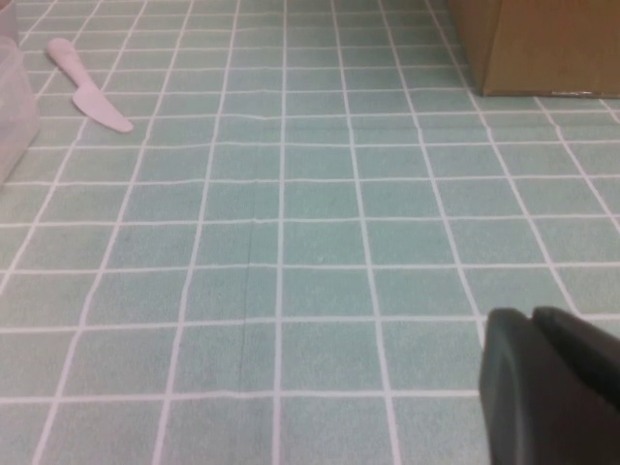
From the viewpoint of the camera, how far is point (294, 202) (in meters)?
0.352

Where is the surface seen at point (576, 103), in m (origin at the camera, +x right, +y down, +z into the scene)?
(0.202, -0.100, 0.434)

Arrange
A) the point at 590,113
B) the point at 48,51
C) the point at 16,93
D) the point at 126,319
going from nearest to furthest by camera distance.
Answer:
the point at 126,319 → the point at 16,93 → the point at 590,113 → the point at 48,51

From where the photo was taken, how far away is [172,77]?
47.7cm

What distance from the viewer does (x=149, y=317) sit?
287 mm

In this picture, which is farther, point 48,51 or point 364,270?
point 48,51

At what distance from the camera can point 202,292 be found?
0.980ft

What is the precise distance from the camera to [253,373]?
0.857ft

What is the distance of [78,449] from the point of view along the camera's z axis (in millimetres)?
237

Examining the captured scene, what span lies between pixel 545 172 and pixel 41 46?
0.435 metres

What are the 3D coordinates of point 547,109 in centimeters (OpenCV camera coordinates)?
(17.8, -9.4, 42.7)

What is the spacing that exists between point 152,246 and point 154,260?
0.037 feet

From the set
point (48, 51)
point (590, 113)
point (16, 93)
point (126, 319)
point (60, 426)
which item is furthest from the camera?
point (48, 51)

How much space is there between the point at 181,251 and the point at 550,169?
0.769 ft

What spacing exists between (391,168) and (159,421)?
0.705 feet

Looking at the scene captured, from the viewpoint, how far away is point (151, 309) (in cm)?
29.1

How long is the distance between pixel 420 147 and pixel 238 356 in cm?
20.2

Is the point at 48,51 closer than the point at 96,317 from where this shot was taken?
No

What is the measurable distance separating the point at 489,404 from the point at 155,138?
341 mm

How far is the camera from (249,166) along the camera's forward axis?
0.382m

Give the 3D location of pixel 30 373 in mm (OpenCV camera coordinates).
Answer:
(-122, 60, 265)

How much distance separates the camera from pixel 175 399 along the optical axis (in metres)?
0.252
